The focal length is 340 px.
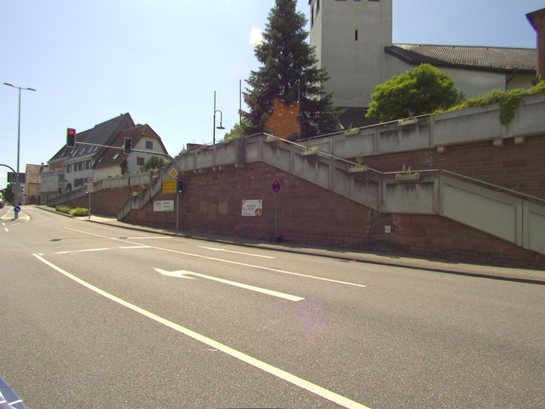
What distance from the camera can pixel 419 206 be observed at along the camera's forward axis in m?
11.7

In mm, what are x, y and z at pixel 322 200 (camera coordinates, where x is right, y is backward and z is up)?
(2150, -14889, 154)

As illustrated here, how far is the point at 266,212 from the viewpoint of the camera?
57.1 feet

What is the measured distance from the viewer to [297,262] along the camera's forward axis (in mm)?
11017

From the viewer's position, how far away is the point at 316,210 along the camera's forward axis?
15.1 meters

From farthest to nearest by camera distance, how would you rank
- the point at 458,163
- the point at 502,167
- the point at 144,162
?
1. the point at 144,162
2. the point at 458,163
3. the point at 502,167

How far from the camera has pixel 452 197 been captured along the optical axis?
11008 mm

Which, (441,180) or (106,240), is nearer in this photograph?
(441,180)

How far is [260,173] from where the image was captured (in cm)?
1786

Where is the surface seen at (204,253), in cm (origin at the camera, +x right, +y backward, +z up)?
(-264, -1304, -183)

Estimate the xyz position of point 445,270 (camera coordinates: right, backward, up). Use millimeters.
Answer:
(4643, -9399, -1728)

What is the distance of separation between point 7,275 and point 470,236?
12.7 metres

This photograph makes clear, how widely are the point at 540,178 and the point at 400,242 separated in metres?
4.93

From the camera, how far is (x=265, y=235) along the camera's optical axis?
57.0ft

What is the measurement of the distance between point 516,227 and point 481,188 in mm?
1375

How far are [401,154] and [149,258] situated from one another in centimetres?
1129

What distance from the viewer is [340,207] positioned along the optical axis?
46.6 feet

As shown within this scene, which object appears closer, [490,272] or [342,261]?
[490,272]

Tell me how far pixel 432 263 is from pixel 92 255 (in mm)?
10949

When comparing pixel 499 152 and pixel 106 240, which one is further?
pixel 106 240

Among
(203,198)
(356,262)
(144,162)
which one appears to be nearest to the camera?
(356,262)

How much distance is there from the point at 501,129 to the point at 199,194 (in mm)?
16221

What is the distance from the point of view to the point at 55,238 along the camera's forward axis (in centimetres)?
1724
